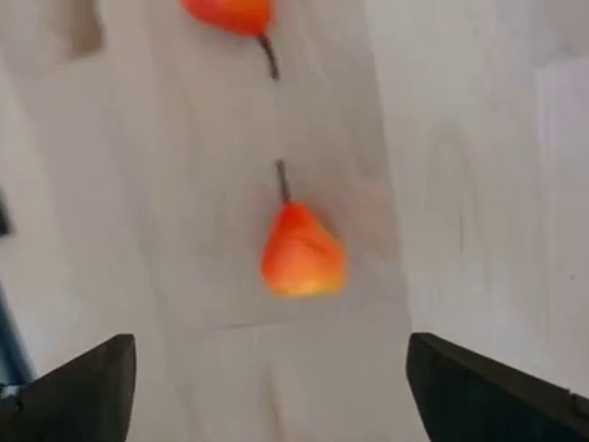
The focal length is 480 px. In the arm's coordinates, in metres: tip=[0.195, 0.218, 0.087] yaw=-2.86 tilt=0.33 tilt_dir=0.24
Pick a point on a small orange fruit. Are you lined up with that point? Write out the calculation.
Small orange fruit: at (301, 255)
Where the gripper would land: (311, 273)
Offset right in the picture ~ -0.004 m
Offset up in the picture ~ 0.005 m
Picture right, in the arm's axes = (cos(yaw), sin(yaw)) = (cos(-2.86), sin(-2.86)) = (-0.961, -0.278)
Picture up, in the arm's axes = (-sin(yaw), cos(yaw)) = (0.278, -0.961)
Move = offset right * picture right + offset up * picture up = -0.004 * (-0.961, -0.278) + 0.005 * (0.278, -0.961) = (0.005, -0.004) m
Goal = tip + move = (0.195, 0.218) + (0.005, -0.004) = (0.200, 0.214) m
Distance to move = sqrt(0.005**2 + (-0.004)**2) = 0.006 m
Lined up (within 0.02 m)? 0.006 < 0.02, so yes
